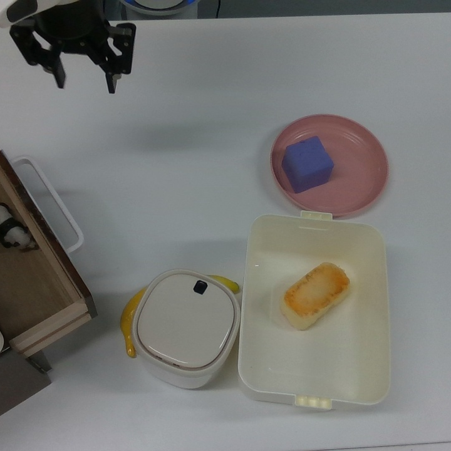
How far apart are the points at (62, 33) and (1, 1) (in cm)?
8.6
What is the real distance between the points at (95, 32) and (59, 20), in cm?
5.6
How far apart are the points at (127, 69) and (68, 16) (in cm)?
11.6
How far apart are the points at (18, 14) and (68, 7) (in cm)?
5.3
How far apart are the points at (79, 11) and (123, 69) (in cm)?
11.0
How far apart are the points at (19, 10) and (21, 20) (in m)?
0.117
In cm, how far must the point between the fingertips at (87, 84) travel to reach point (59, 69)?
3.9
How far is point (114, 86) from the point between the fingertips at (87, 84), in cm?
4.0
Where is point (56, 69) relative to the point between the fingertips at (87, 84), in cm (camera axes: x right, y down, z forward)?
-3.0, -1.0, -3.5
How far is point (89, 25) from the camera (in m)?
0.590
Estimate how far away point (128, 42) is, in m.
0.624
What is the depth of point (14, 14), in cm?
52.2
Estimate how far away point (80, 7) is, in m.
0.562
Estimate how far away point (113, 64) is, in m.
0.671
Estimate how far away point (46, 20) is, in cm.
57.2
